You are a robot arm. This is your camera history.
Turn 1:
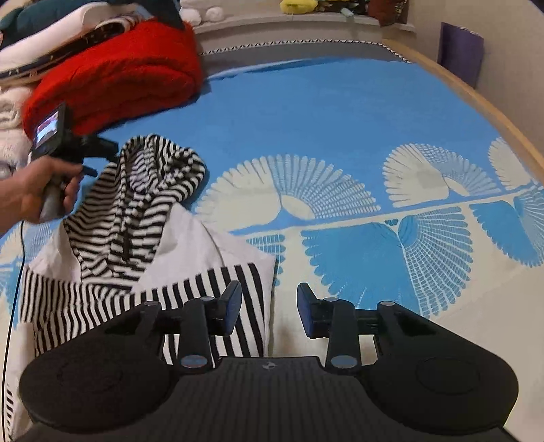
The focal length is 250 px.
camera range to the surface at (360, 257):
11.8 inches
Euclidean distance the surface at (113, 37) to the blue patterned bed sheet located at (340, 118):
25.0 inches
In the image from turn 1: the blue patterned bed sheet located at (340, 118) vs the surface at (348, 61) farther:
The surface at (348, 61)
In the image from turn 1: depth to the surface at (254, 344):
9.1 inches
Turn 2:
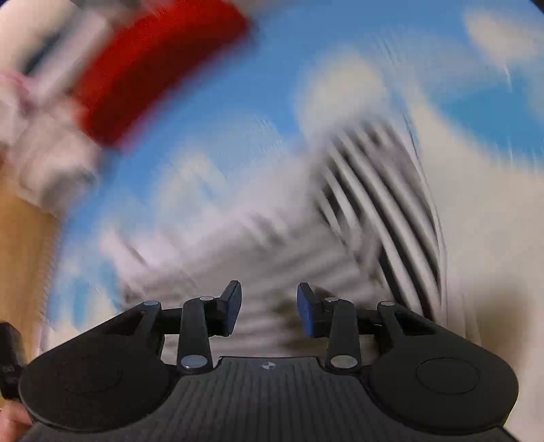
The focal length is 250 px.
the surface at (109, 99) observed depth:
20.6 inches
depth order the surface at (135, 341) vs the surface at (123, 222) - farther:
The surface at (123, 222)
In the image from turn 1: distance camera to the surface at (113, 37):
17.0 inches
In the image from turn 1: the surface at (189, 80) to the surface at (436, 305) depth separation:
11.2 inches
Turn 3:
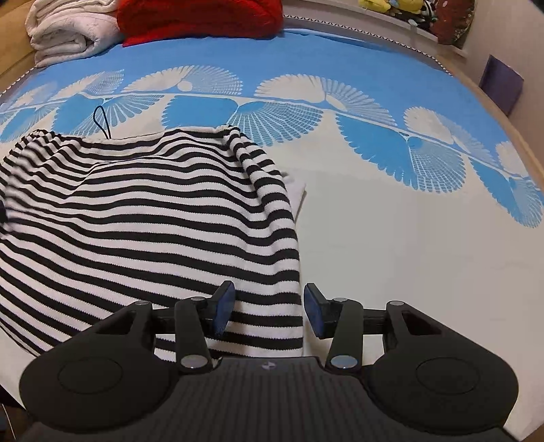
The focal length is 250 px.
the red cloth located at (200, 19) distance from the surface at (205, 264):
31.5 inches
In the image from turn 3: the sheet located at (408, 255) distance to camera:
9.5 inches
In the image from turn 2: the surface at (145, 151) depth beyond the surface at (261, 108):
6.9 inches
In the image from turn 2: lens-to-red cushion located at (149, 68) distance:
19.5 inches
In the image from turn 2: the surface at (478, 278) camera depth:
5.4 inches
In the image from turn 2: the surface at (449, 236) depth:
6.4 inches
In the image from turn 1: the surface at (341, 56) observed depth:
27.9 inches
